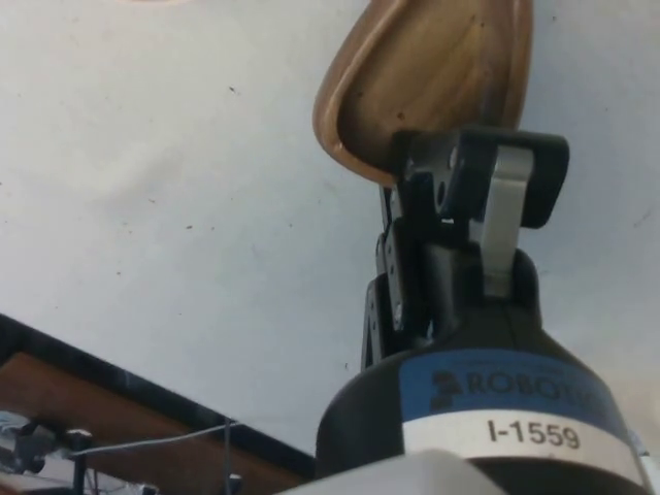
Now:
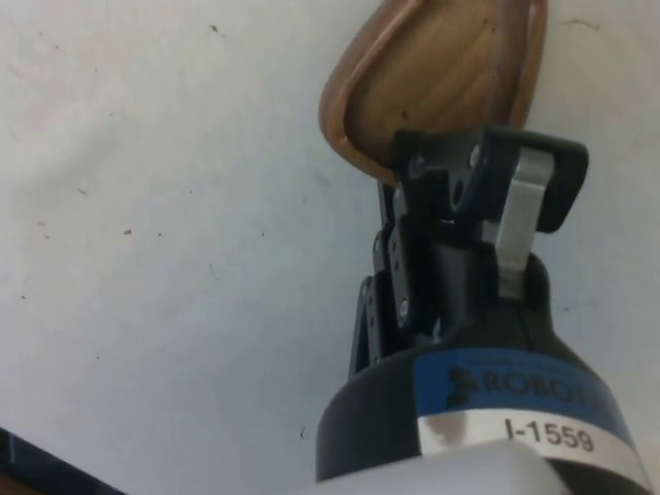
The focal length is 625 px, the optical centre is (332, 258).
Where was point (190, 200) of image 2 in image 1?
[232, 204]
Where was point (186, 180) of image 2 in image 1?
[226, 191]
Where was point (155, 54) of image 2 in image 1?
[190, 108]
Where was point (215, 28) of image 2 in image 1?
[232, 89]
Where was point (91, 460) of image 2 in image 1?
[186, 388]
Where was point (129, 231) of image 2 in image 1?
[190, 226]
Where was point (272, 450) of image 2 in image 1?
[325, 380]
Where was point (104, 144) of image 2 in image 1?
[163, 169]
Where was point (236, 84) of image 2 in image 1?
[253, 125]
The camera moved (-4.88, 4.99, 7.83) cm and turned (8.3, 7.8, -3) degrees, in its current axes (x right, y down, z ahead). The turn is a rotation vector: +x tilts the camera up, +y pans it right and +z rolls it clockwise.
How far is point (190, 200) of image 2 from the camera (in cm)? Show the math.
In image 1: (232, 204)
Lens distortion: small
With the camera's turn undone = (232, 204) rotated by (-8.3, -7.8, 3) degrees = (143, 287)
Parallax in y = 287 - 200 = 87 px
Pixels from centre = 287 - 258 = 29 px
Depth = (focal length · move down - pixels from centre · move ahead) / parallax = (625 · 4.99 - 29 · 7.83) / 87 = (3118.75 - 227.07) / 87 = 2891.68 / 87 = 33.2 cm
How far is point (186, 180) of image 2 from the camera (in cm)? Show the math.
In image 1: (226, 191)
Lens distortion: small
With the camera's turn undone = (226, 191) rotated by (-8.3, -7.8, 3) degrees = (138, 273)
Parallax in y = 273 - 180 = 93 px
Pixels from centre = 273 - 258 = 15 px
Depth = (focal length · move down - pixels from centre · move ahead) / parallax = (625 · 4.99 - 15 · 7.83) / 93 = (3118.75 - 117.45) / 93 = 3001.3 / 93 = 32.3 cm
